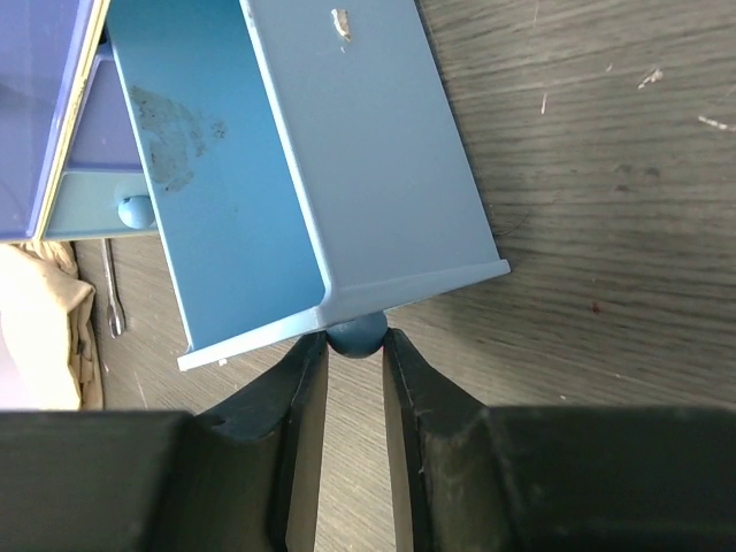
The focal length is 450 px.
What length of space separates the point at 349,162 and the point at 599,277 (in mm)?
73

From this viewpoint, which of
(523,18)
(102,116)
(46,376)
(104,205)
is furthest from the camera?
(46,376)

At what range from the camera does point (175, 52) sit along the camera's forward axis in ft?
0.523

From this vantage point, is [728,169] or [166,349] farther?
[166,349]

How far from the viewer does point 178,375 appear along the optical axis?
33.9 centimetres

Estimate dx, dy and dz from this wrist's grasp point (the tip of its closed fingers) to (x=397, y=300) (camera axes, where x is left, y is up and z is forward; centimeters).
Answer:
(-1.0, 1.4, -5.0)

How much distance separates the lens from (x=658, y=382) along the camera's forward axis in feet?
0.368

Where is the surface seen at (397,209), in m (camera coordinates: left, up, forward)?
(-0.008, 0.017, 0.108)

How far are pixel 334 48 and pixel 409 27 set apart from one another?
0.041 m

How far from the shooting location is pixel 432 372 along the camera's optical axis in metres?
0.100

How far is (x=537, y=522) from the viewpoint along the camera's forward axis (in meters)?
0.032

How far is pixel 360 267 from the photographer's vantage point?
9.4cm

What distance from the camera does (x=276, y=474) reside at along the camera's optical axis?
0.069 meters

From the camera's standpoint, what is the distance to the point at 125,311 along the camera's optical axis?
41.0 centimetres

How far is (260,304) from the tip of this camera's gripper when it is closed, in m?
0.034

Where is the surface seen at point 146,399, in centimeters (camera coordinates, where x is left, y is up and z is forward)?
(19.2, -10.6, 40.1)

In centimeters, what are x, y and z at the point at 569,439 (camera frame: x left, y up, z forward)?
(-1.5, -1.1, 3.2)

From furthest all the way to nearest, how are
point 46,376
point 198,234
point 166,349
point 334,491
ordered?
point 46,376
point 166,349
point 334,491
point 198,234

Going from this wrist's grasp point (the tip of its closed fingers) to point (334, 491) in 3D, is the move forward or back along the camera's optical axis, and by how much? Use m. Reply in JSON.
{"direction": "forward", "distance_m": 0.067}

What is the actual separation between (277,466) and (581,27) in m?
0.124

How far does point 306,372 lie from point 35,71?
13.0cm

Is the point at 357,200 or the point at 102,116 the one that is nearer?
the point at 357,200

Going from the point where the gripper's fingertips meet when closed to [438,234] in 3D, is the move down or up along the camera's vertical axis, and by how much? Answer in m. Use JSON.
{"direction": "up", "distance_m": 0.030}

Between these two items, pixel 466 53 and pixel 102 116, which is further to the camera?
pixel 102 116

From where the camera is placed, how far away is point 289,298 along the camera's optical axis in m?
0.162

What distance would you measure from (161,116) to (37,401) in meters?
0.599
